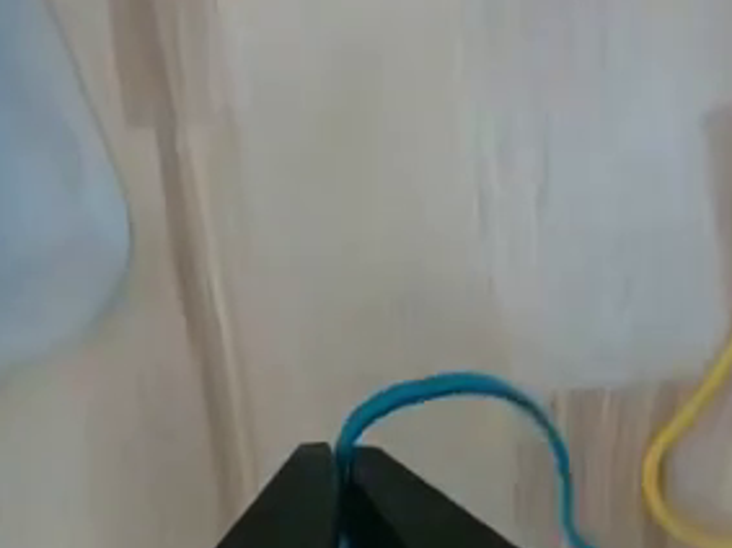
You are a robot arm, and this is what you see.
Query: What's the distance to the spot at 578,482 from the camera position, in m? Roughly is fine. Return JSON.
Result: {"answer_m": 0.16}
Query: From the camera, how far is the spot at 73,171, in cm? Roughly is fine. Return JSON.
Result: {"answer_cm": 17}
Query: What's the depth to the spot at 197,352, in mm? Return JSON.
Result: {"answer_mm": 168}
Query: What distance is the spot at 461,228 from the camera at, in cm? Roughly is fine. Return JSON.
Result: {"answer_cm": 17}
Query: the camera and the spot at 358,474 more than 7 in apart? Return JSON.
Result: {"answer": false}
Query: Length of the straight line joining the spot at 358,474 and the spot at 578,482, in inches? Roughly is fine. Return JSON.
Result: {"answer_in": 3}
